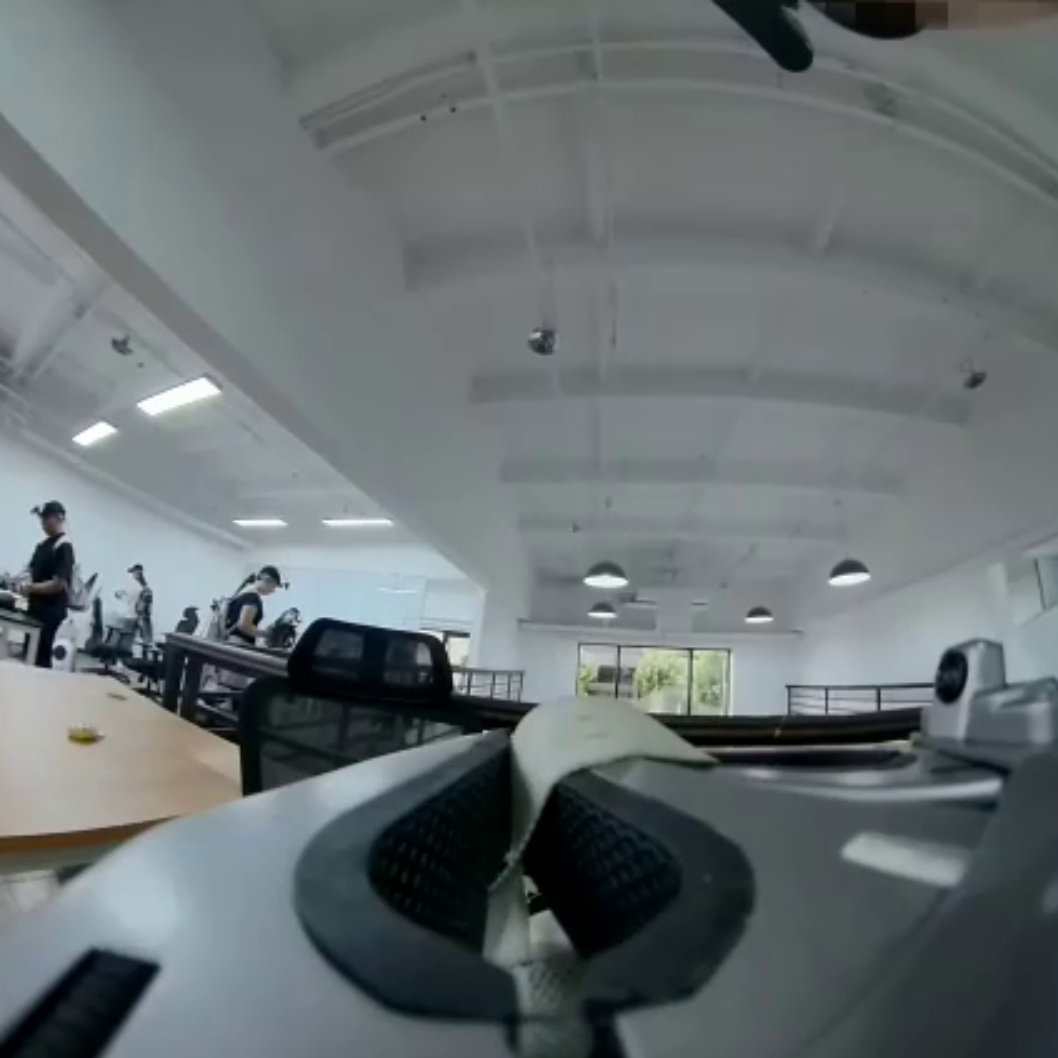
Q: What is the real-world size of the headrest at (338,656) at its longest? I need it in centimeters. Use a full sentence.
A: Tip to tip, the headrest at (338,656) measures about 34.0 cm.
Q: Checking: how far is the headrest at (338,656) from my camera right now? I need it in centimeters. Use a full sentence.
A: Seen from the camera, the headrest at (338,656) lies at a depth of 78.2 cm.
